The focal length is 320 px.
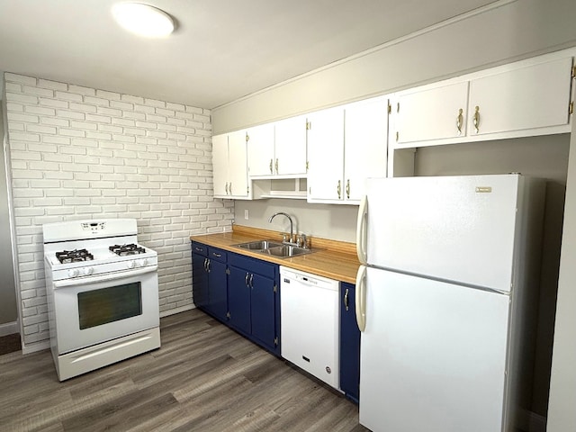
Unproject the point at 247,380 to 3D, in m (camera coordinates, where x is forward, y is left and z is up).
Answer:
(2.54, 0.33, -1.31)

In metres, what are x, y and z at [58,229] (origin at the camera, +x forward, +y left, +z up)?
(2.93, 2.10, -0.12)

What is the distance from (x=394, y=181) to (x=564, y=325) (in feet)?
3.08

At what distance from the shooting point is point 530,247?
1599 millimetres

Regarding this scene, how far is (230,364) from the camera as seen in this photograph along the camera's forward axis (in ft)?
9.07

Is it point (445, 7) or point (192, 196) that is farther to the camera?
point (192, 196)

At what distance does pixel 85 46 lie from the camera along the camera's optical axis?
2277 millimetres

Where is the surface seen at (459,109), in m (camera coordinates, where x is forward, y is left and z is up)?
(1.87, -1.00, 0.62)

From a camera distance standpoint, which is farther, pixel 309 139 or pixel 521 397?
pixel 309 139

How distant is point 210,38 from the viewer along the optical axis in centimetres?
217

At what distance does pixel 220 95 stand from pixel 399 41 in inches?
78.6

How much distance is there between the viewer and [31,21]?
1.94 m

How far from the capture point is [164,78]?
9.65 feet

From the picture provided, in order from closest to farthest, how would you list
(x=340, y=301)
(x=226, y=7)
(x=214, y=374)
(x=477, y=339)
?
(x=477, y=339), (x=226, y=7), (x=340, y=301), (x=214, y=374)

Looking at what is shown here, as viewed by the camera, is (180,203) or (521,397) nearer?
(521,397)

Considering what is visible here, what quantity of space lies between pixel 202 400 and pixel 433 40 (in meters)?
2.91

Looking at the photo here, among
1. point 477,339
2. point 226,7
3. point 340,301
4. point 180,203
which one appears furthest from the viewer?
point 180,203

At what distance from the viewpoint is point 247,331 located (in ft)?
10.1

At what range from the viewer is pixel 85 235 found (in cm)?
307

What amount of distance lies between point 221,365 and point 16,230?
2.19 m

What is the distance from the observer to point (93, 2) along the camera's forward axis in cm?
174

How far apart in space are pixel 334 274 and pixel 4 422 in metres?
2.38

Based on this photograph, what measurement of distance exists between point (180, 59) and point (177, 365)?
8.32ft
